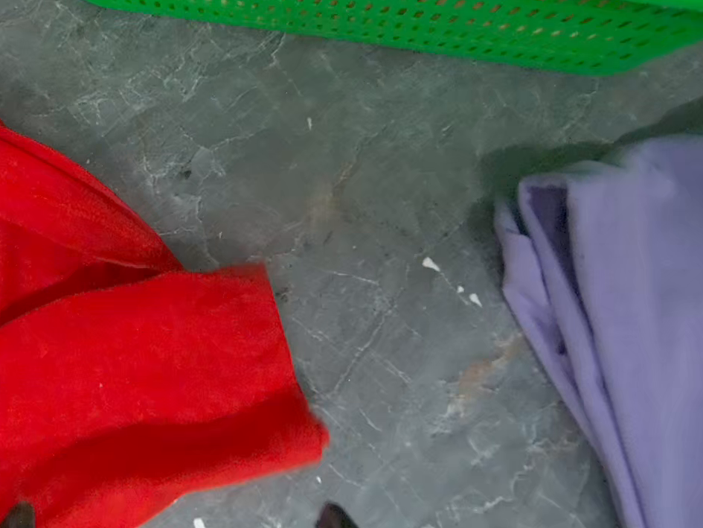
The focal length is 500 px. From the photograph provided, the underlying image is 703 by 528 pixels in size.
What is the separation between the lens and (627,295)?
10.06 inches

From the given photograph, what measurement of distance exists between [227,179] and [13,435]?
14.8 centimetres

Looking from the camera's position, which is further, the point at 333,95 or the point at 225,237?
the point at 333,95

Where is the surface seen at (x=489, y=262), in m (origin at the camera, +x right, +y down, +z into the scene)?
(0.060, -0.001, 0.272)

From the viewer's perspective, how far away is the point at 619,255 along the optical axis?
254mm

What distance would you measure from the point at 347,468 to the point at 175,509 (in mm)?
76

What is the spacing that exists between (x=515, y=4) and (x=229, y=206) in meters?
0.139

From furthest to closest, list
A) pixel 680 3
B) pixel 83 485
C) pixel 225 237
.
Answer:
1. pixel 225 237
2. pixel 680 3
3. pixel 83 485

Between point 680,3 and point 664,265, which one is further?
point 664,265

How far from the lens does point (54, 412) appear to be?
0.637ft

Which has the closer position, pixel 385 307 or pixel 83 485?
pixel 83 485

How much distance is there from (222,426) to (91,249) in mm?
91

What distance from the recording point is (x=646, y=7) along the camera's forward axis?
0.755 feet

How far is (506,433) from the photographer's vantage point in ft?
0.848

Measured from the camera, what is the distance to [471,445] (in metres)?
0.253

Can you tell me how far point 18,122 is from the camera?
0.212 metres

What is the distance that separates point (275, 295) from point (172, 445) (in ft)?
0.257

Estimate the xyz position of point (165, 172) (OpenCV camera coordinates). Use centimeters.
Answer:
(-9.0, -4.2, 23.1)

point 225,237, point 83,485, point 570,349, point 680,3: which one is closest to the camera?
point 83,485

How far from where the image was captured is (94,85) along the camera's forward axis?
226 millimetres

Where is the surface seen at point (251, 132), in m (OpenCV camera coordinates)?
(-0.050, -0.061, 0.247)

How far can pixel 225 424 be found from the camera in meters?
0.206

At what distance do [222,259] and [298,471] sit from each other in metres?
0.094
